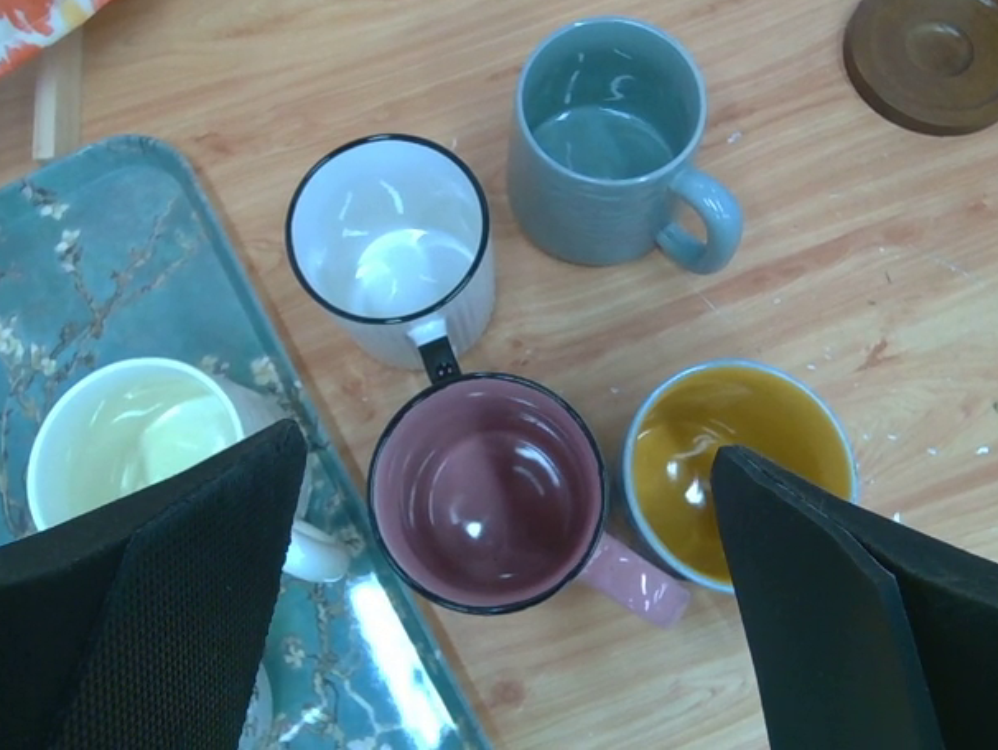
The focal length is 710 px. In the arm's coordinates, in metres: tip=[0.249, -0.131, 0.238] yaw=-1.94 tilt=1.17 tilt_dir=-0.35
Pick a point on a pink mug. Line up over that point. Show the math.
Pink mug: pixel (489, 490)
Going straight down, the gripper lands at: (524, 524)
Offset right in the picture: about -0.017 m
Offset up in the picture: about 0.017 m
Picture right, in the arm's axes = (cos(yaw), sin(yaw)) = (cos(-1.94), sin(-1.94)) = (-0.361, -0.933)
Picture up, in the arm's axes = (-sin(yaw), cos(yaw)) = (0.933, -0.361)
Move = offset right * picture right + offset up * picture up = -0.017 * (-0.361, -0.933) + 0.017 * (0.933, -0.361) = (0.022, 0.010) m
Target = tip + move = (0.249, -0.131) + (0.022, 0.010) = (0.271, -0.121) m
Distance to move = sqrt(0.022^2 + 0.010^2) = 0.024 m
Lined up already (within 0.02 m)? 0.024 >= 0.02, so no
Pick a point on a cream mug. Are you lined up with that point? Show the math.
Cream mug: pixel (117, 437)
Going straight down, the gripper lands at: (524, 524)
Offset right in the picture: about -0.191 m
Offset up in the picture: about 0.033 m
Picture right, in the arm's axes = (cos(yaw), sin(yaw)) = (cos(-1.94), sin(-1.94)) = (-0.361, -0.933)
Picture up, in the arm's axes = (-sin(yaw), cos(yaw)) = (0.933, -0.361)
Move = offset right * picture right + offset up * picture up = -0.191 * (-0.361, -0.933) + 0.033 * (0.933, -0.361) = (0.100, 0.166) m
Target = tip + move = (0.249, -0.131) + (0.100, 0.166) = (0.349, 0.035) m
Distance to move = sqrt(0.100^2 + 0.166^2) = 0.194 m
Lined up (within 0.02 m)? 0.194 >= 0.02, so no
